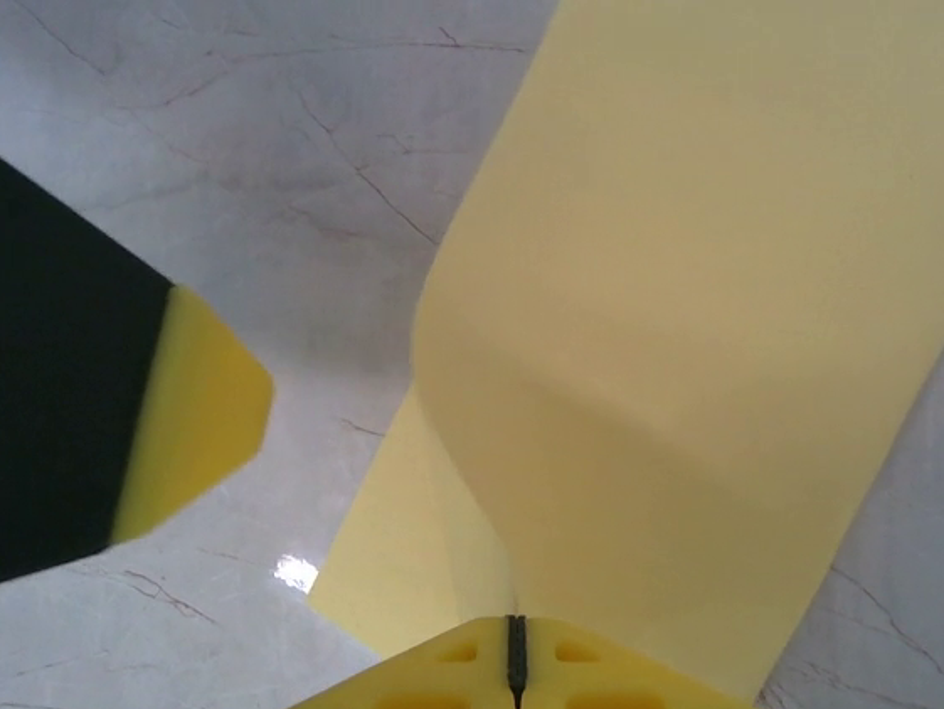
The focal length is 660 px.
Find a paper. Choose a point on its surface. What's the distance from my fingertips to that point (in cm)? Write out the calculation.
Where the fingertips would meet: pixel (519, 656), depth ≈ 9.3 cm
Paper: pixel (702, 337), depth ≈ 14.2 cm
Forward = object depth − fingertip depth = 14.2 − 9.3 = 4.9 cm
Right of the fingertips ≈ 4.0 cm
Down from the fingertips ≈ -5.0 cm
Straight-line distance = √(forward² + right² + down²) = √(4.9² + 4.0² + (-5.0)²) = 8.1 cm
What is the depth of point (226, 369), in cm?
10.2
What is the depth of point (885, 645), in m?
0.127
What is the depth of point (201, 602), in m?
0.172
